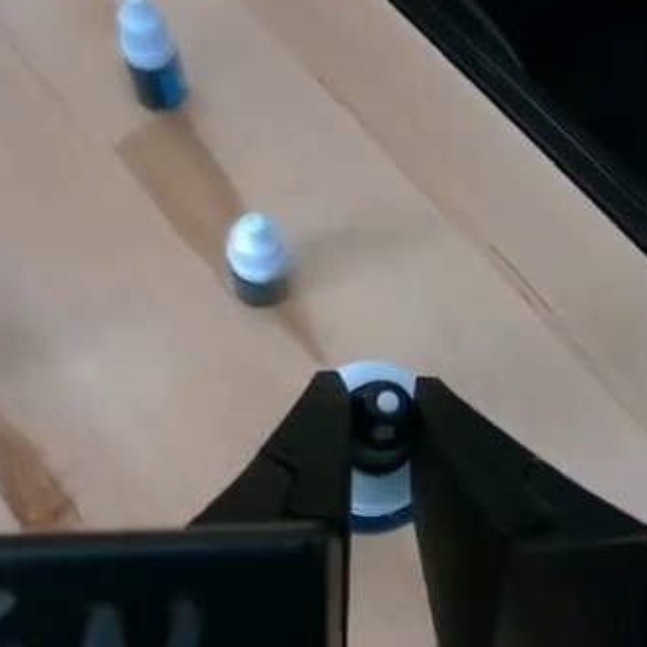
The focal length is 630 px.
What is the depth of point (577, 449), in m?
0.21
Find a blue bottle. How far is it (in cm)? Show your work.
Location: (149, 49)
Edge pixels: (126, 57), (172, 42)
Span in the image = √((172 - 126)² + (57 - 42)²) = 48 px
Actual span ≈ 1.7 cm
Distance from the camera = focal length · actual span / span in the image = 630 · 1.7 / 48 = 22.3 cm
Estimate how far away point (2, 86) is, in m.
0.24
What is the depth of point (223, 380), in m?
0.21
